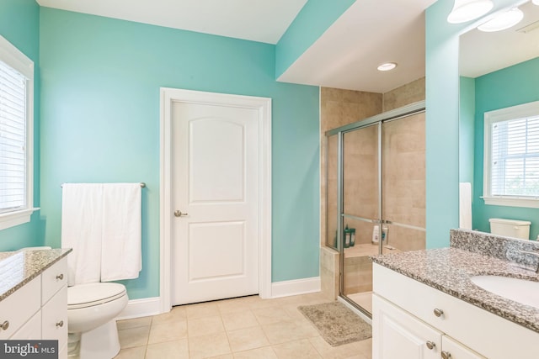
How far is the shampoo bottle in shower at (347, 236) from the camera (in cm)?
270.9
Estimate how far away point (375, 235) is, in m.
2.438
